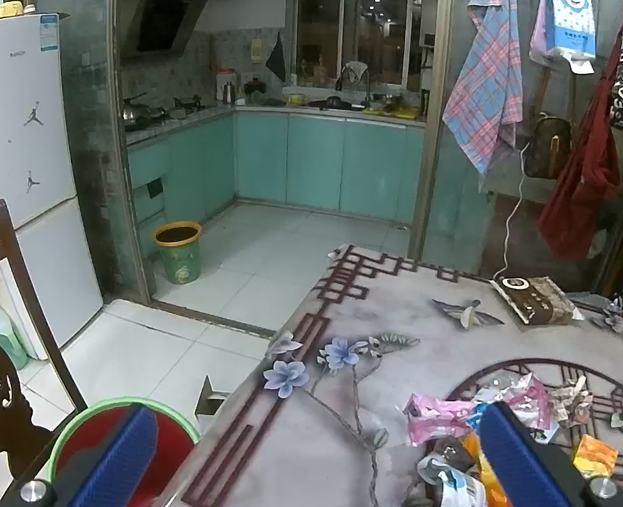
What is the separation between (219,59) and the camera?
10.177 feet

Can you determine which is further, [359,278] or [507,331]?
[359,278]

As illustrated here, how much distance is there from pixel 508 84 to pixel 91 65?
155.6 cm

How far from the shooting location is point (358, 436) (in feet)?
1.364

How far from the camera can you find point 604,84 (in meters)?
0.770

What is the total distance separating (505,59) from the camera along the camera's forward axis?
0.870 metres

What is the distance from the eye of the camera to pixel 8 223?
0.552 m

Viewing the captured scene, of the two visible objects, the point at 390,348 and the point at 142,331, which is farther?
the point at 142,331

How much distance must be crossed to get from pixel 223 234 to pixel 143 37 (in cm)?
146.1

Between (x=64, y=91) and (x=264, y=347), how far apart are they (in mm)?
1495

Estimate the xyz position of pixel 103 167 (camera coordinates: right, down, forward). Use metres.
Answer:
(-0.935, -0.406, 1.579)

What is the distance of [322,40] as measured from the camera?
2.877 m

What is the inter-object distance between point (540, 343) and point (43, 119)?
69.01 inches

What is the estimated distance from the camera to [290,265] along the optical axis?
2.227 m

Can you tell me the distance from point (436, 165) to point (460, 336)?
0.706 metres

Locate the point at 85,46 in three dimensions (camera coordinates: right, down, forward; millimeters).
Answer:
(-955, -907, 1309)

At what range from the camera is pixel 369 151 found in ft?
8.457

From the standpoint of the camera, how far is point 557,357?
53.3 cm

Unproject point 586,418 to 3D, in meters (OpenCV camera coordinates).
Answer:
(0.360, 0.205, 0.387)

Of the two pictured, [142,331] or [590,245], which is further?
[142,331]

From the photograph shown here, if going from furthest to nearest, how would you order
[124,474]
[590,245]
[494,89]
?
[590,245] > [494,89] > [124,474]

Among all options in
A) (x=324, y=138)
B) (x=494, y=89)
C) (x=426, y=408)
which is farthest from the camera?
(x=324, y=138)

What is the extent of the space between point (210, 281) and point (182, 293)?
0.563 ft
